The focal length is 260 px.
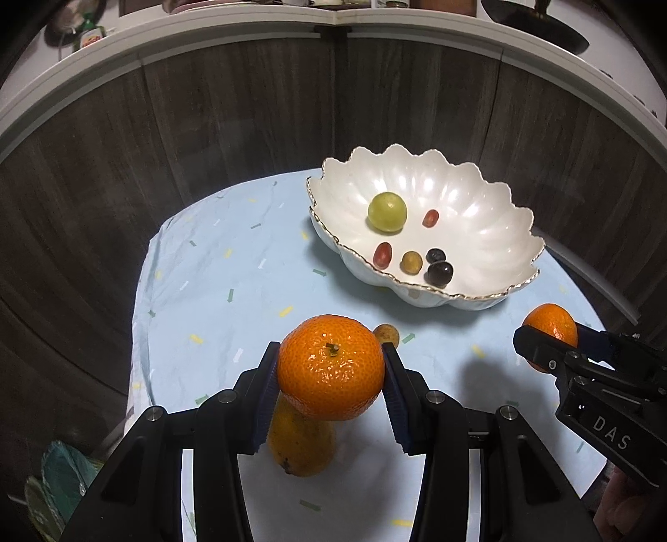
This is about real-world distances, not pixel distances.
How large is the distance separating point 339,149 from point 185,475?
74.4 centimetres

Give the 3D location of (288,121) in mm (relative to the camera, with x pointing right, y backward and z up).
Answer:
(-93, -481, 358)

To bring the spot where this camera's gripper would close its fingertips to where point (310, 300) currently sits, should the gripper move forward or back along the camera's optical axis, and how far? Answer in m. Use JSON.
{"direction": "forward", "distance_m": 0.121}

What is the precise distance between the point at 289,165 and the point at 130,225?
0.380 m

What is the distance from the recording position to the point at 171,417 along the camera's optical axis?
0.065m

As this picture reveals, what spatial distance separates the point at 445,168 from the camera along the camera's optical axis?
1.105 ft

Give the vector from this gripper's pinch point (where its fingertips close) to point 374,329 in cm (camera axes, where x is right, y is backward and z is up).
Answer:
(3.8, -8.6, -0.6)

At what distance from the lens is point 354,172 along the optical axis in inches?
13.06

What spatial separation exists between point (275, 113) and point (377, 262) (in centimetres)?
41.3

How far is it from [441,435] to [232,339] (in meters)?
0.205

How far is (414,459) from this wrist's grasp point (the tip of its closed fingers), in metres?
0.121

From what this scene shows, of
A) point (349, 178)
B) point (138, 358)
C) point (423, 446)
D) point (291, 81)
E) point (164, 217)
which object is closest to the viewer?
point (423, 446)

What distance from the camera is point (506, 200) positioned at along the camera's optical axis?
0.281m

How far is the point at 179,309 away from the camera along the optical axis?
0.778ft

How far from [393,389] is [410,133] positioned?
56.7 cm

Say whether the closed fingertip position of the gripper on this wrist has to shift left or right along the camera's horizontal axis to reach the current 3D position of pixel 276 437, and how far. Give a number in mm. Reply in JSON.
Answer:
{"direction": "left", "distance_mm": 35}

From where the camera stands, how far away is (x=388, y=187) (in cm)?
35.3

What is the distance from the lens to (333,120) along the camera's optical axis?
1.904 feet

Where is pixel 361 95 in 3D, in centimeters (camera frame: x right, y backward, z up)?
(7.2, -48.6, 44.5)

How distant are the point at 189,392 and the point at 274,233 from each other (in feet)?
0.697

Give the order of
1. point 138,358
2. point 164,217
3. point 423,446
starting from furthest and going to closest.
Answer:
1. point 164,217
2. point 138,358
3. point 423,446

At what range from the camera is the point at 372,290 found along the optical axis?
26.0cm

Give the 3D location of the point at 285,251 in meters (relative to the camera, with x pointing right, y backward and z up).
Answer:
(-0.053, -0.295, 0.037)

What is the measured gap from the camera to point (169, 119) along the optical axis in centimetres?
28.6

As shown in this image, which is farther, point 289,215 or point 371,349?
point 289,215

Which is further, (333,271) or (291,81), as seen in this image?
(291,81)

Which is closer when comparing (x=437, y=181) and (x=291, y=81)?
(x=437, y=181)
